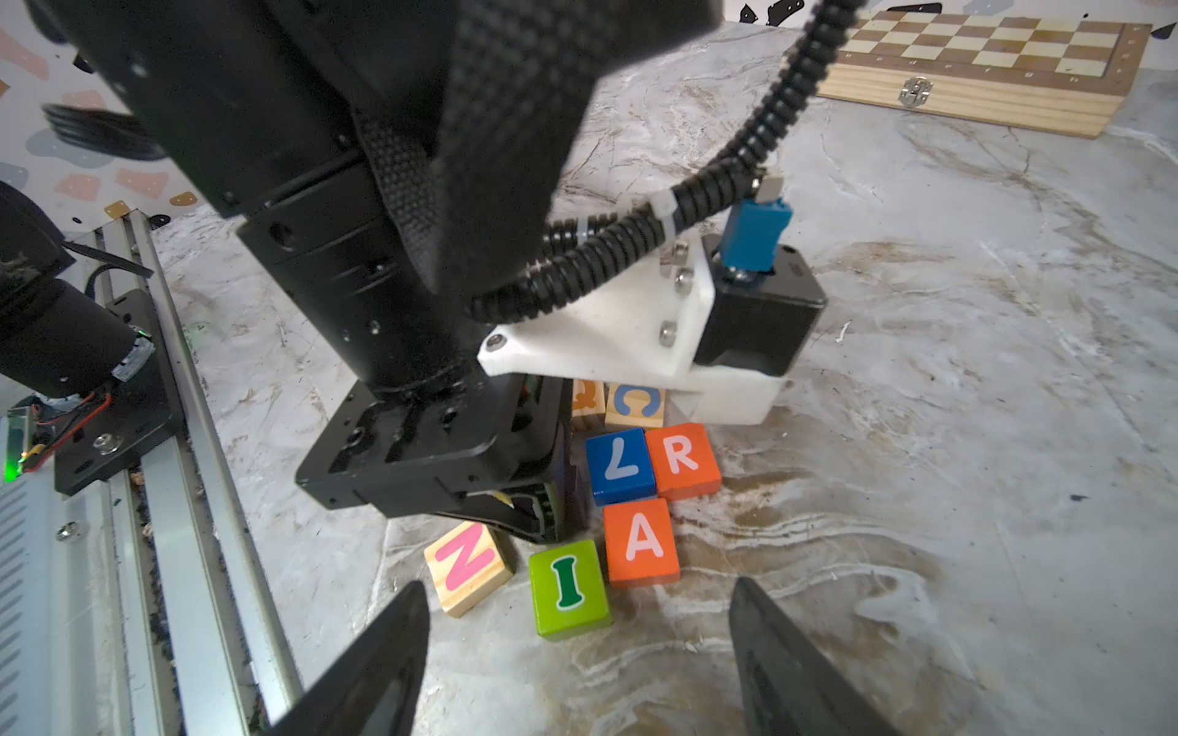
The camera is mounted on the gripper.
[request] What does the blue block at (619,456) measure across in centimeters?
[reply] 2.9 cm
[request] How far does the blue block at (619,456) lie from the point of view of this shot in centimeters?
[reply] 19.9 cm
